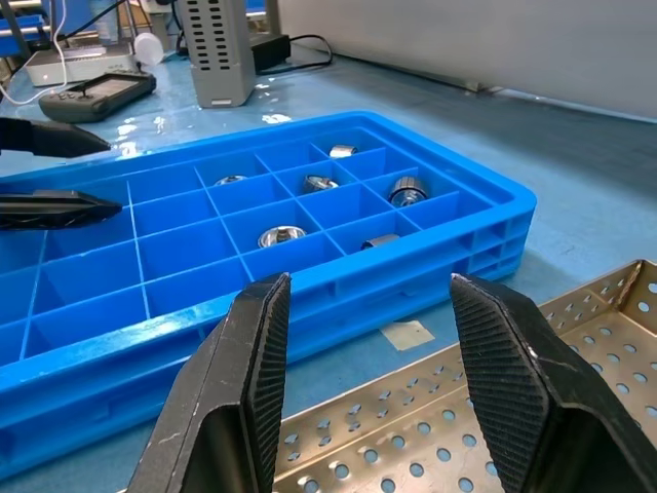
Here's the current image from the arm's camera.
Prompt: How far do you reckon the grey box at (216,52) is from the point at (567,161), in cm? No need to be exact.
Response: 50 cm

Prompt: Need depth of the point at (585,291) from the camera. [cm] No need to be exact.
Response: 21 cm

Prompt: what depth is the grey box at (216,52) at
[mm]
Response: 608 mm

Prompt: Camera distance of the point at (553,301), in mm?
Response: 201 mm

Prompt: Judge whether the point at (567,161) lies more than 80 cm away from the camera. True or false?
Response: False

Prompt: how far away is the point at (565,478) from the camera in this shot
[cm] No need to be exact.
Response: 6 cm

